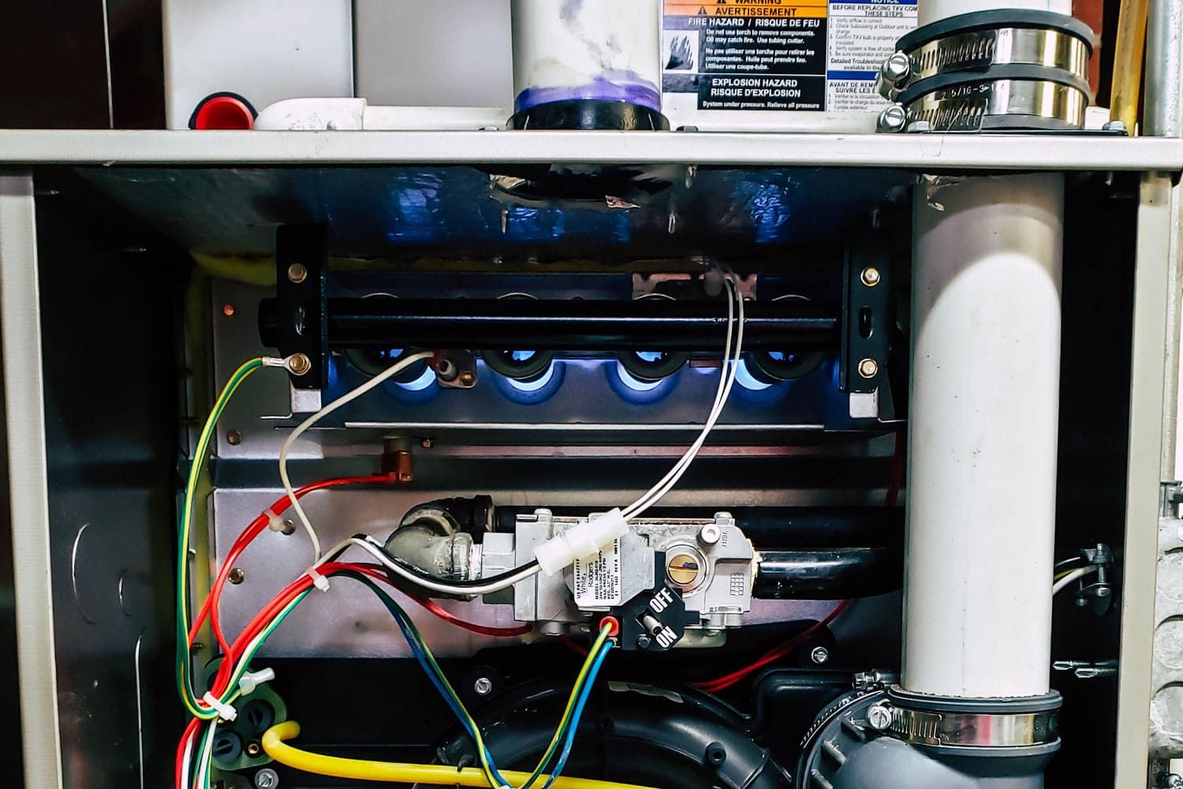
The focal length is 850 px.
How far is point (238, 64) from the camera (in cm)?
41.2
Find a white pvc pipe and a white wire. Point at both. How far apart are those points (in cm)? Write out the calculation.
White pvc pipe: pixel (984, 434), depth: about 31.7 cm
White wire: pixel (714, 407), depth: about 37.3 cm
Difference in the image plane: about 9.3 cm
Depth difference = 37.3 - 31.7 = 5.6 cm
Distance = sqrt(difference in the image plane^2 + depth difference^2) = sqrt(9.3^2 + 5.6^2) = 10.9 cm
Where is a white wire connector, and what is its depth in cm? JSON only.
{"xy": [581, 540], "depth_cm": 34.5}
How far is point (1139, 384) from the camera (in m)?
0.313
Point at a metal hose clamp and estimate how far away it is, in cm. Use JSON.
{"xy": [989, 73], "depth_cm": 31.8}
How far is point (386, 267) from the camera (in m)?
0.450
